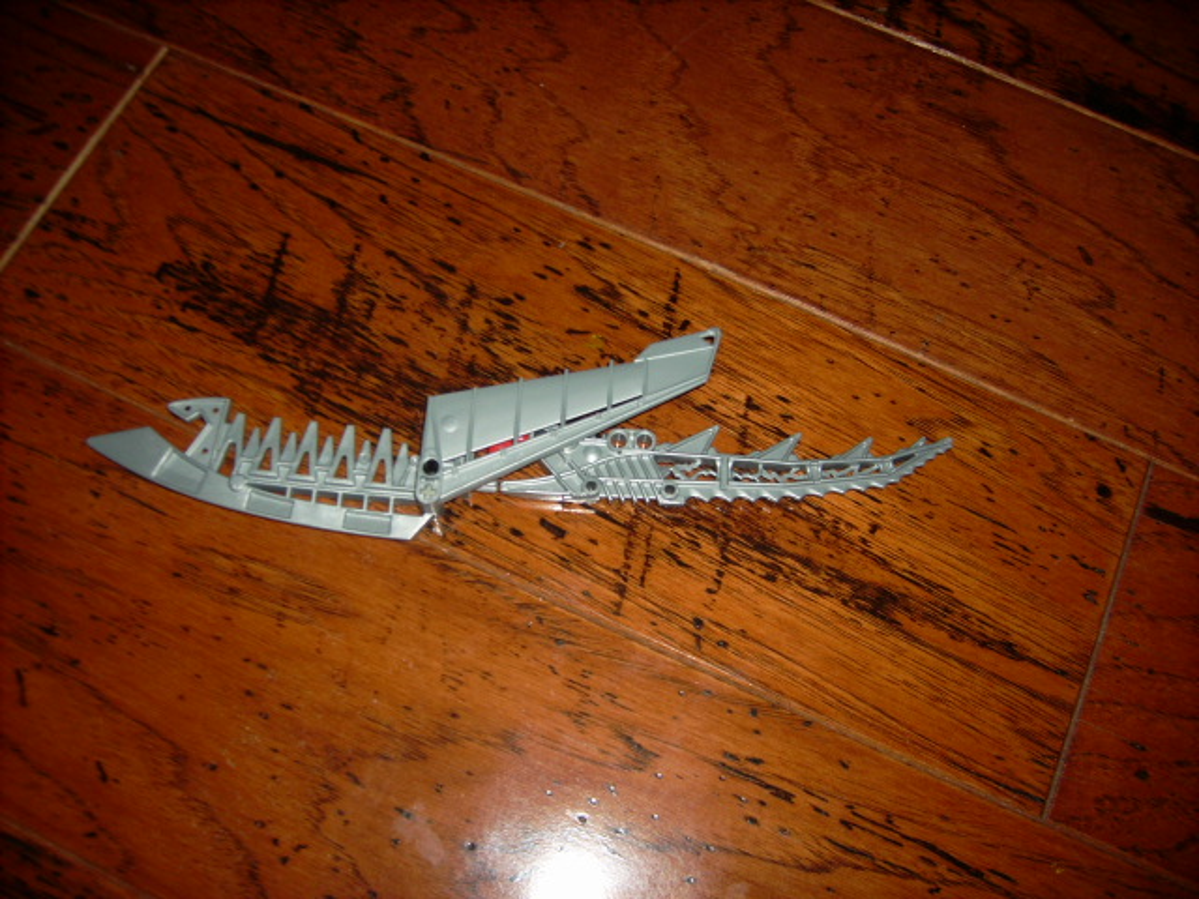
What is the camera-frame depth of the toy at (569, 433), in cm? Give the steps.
Edge pixels: (88, 444), (947, 450)
Physical size across the view: about 26.5 cm
Size in pixels = sqrt((947 - 88)^2 + (450 - 444)^2) = 859 px
Focal length: about 1110 px
Distance from the camera = focal length * physical size / size in pixels = 1110 * 26.5 / 859 = 34.2 cm
